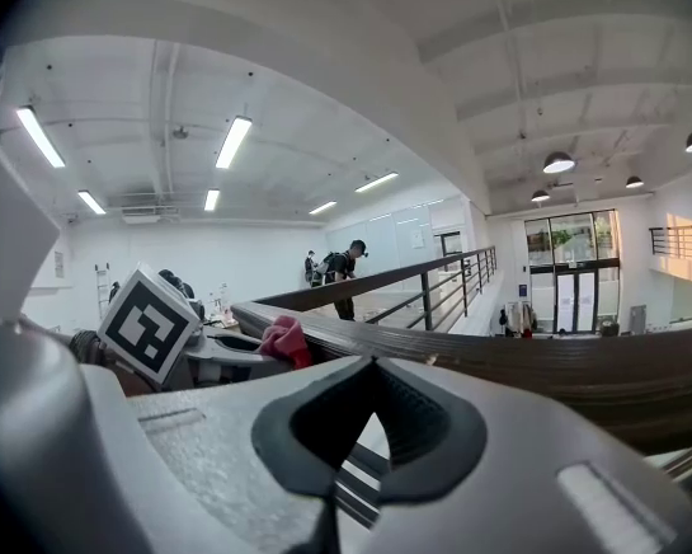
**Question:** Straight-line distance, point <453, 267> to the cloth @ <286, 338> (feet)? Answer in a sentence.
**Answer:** Going straight from point <453, 267> to the cloth @ <286, 338> covers 19.0 ft.

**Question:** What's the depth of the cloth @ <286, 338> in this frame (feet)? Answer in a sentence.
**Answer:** The distance between the lens and the cloth @ <286, 338> is 0.7 ft.

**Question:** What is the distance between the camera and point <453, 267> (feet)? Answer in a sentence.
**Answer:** The depth of point <453, 267> is 16.5 ft.

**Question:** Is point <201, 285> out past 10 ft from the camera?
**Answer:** Yep.

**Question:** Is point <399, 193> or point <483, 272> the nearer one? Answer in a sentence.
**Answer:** Depth-wise, of point <399, 193> and point <483, 272>, the nearer is point <483, 272>.

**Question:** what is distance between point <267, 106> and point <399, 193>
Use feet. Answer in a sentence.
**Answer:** From point <267, 106> to point <399, 193> it is 12.8 ft.

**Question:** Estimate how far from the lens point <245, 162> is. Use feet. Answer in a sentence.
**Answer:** Point <245, 162> sits 12.4 ft from the camera.

